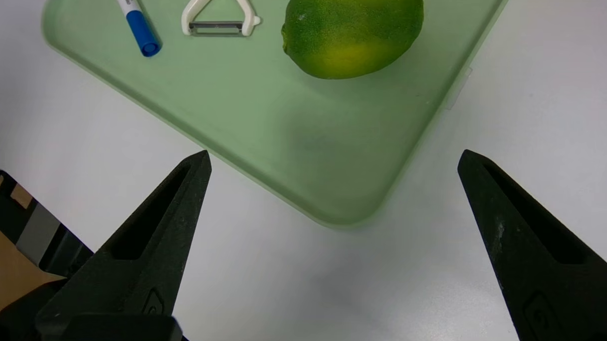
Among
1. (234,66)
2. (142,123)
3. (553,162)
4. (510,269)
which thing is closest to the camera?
(510,269)

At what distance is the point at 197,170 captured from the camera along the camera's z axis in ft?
0.34

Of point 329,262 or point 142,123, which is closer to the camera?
point 329,262

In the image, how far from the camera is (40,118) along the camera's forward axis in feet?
1.09

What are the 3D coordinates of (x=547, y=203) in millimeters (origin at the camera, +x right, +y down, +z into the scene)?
(148, 20, 195)

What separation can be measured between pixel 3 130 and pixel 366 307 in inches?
16.18

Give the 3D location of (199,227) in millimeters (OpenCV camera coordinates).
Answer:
(-85, 47, 266)

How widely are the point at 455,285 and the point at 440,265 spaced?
1.5 cm

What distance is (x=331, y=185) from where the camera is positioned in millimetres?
234

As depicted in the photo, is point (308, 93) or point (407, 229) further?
point (308, 93)

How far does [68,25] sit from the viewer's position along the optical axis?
0.33 meters

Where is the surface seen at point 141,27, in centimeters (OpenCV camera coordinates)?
(-13.9, -12.3, 28.0)

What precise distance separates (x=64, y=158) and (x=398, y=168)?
1.034ft

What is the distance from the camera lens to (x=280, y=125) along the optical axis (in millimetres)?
249

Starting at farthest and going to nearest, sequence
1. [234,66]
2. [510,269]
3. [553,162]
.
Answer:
[234,66], [553,162], [510,269]

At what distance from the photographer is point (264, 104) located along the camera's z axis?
10.01 inches

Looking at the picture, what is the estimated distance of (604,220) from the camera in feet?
0.61

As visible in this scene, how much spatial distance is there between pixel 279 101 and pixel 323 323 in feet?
0.55

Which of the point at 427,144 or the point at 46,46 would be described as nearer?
the point at 427,144

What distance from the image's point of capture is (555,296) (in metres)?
0.07

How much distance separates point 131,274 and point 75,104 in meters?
0.33

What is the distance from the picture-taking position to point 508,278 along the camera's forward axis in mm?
86

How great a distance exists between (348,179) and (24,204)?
54.3 cm
